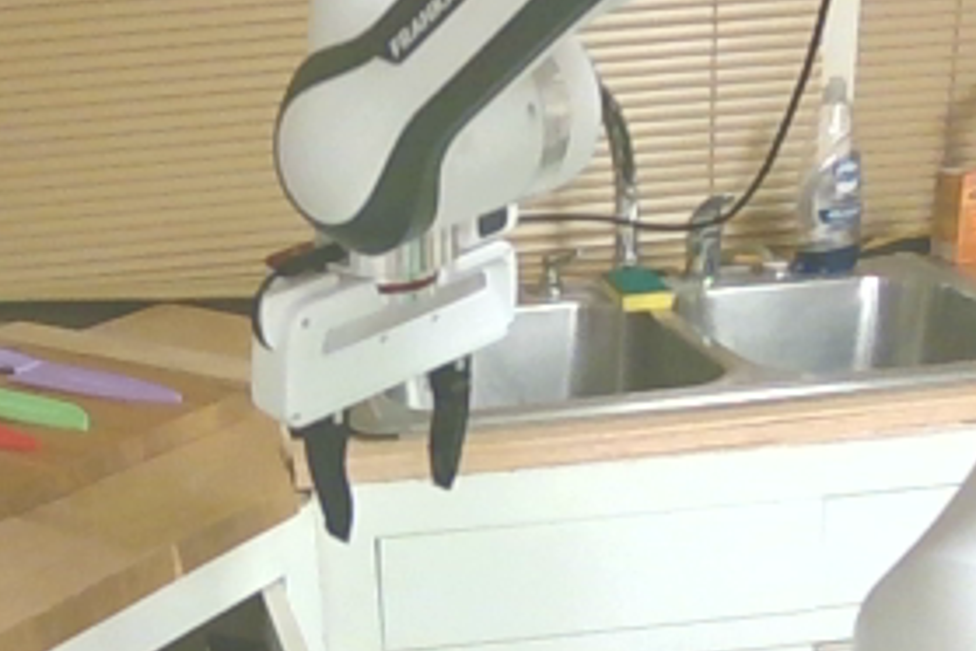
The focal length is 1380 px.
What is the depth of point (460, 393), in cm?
91.0
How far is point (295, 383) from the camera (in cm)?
80.2
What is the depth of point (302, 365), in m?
0.801
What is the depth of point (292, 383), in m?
0.800
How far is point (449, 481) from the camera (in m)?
0.935
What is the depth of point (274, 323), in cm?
79.0
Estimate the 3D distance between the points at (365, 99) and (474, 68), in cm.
6.2
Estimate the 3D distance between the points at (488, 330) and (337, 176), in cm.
26.8
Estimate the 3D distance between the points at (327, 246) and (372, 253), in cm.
12.8
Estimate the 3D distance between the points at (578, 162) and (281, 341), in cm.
19.1
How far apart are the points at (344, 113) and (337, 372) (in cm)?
21.0
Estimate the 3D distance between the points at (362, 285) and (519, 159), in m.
0.151
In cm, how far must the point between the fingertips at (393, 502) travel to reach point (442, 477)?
4.0
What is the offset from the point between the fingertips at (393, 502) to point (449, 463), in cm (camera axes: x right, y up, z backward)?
3.8, 2.6, -0.7
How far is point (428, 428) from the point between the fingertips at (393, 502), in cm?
5.6
